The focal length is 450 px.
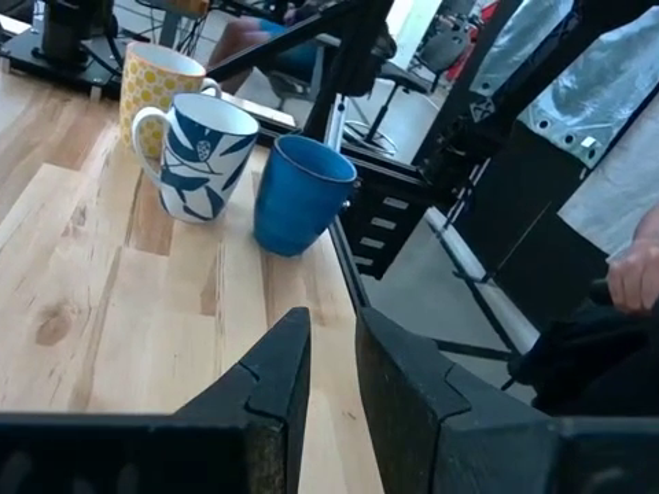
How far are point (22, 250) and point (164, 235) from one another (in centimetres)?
11.7

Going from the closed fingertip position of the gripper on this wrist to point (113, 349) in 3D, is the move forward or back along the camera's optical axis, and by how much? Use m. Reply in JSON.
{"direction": "forward", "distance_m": 0.181}

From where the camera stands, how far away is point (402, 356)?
0.257 feet

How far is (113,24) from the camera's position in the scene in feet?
1.871

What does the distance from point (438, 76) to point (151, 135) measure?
3.516m

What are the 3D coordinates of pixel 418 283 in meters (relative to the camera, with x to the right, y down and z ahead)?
(0.457, 0.191, 2.366)

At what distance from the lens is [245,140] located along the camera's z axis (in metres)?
0.403

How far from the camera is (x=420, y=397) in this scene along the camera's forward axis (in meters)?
0.066

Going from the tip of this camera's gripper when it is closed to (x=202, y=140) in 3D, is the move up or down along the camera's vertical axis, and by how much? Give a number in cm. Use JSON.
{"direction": "up", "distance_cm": 11.3}

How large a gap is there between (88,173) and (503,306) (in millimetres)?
2391

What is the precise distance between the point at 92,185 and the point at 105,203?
0.097 ft

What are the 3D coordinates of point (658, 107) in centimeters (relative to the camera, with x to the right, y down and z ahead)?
(135.1, -57.5, 192.3)

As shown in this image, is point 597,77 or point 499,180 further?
point 499,180

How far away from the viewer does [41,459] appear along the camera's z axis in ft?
0.105

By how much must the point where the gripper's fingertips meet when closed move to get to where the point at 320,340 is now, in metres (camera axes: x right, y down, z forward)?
(-0.011, 0.062, 0.276)

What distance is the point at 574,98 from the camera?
2.244 m

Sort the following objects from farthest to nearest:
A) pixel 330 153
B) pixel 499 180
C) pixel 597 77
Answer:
pixel 499 180, pixel 597 77, pixel 330 153

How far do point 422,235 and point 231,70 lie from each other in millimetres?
2389

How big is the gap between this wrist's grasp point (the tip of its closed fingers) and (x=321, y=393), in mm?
248

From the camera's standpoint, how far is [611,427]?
3.7cm

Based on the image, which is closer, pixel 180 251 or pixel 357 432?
pixel 357 432

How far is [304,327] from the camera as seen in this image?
9.1 centimetres

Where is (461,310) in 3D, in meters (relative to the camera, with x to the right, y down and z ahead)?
(0.675, 0.329, 2.336)

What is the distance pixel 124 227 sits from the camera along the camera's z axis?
0.392 m

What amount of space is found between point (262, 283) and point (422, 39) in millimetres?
3718

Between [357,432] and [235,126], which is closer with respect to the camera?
[357,432]

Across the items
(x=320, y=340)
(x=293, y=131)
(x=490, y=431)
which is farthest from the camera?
(x=293, y=131)
